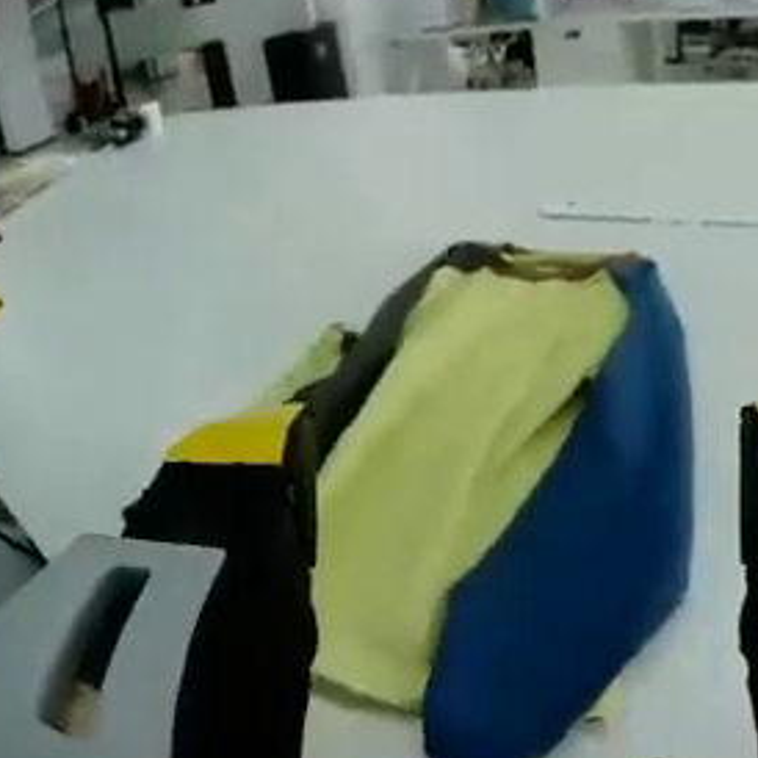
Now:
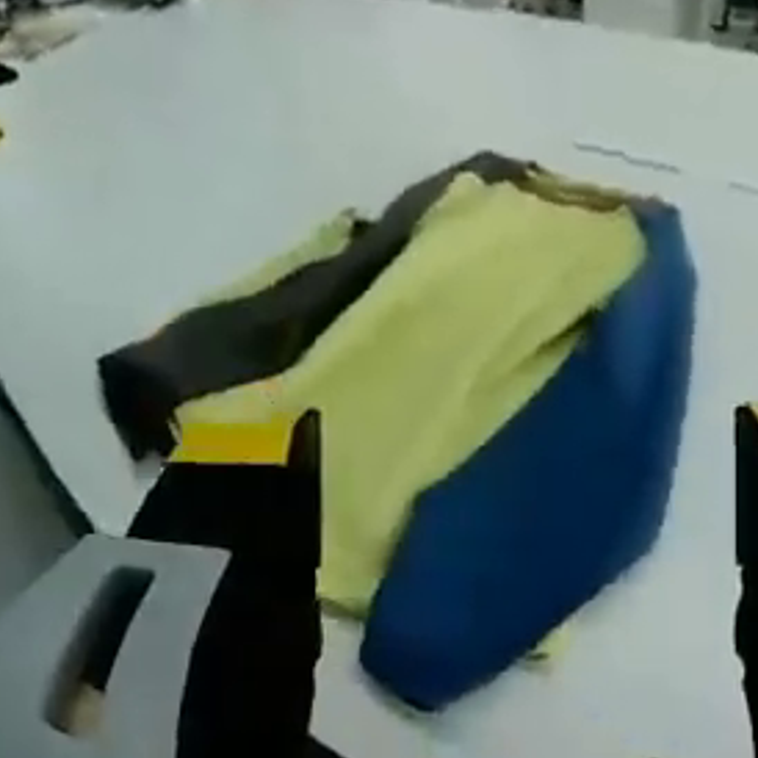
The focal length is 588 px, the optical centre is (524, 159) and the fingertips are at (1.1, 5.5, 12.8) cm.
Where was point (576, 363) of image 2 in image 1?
[579, 434]
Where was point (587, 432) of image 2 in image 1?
[599, 499]
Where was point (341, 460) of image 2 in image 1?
[360, 579]
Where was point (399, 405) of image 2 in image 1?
[406, 518]
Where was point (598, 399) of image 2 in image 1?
[604, 466]
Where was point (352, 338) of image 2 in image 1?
[356, 455]
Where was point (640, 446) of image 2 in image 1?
[652, 503]
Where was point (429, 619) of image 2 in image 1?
[476, 698]
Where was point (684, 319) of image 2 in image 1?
[677, 370]
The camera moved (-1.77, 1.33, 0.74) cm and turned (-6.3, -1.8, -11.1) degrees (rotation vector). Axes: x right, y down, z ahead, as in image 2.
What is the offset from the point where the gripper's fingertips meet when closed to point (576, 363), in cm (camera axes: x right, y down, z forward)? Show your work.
Match in image 1: (579, 434)
Lens distortion: too large to triangulate
Estimated depth ≈ 33.4 cm
Right of the camera ≈ 3.1 cm
Down from the camera ≈ 12.2 cm
From the fingertips = (right, down, depth) - fingertips = (3.1, 12.2, 33.4) - (1.1, 5.5, 12.8) = (2.0, 6.7, 20.6) cm
Between the fingers? no
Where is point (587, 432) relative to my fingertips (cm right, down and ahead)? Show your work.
Match in image 1: (599, 499)
Lens distortion: too large to triangulate
Estimated depth ≈ 28.7 cm
Right of the camera ≈ 3.4 cm
Down from the camera ≈ 14.6 cm
From the fingertips = (right, down, depth) - fingertips = (3.4, 14.6, 28.7) - (1.1, 5.5, 12.8) = (2.3, 9.1, 15.9) cm
Between the fingers? no
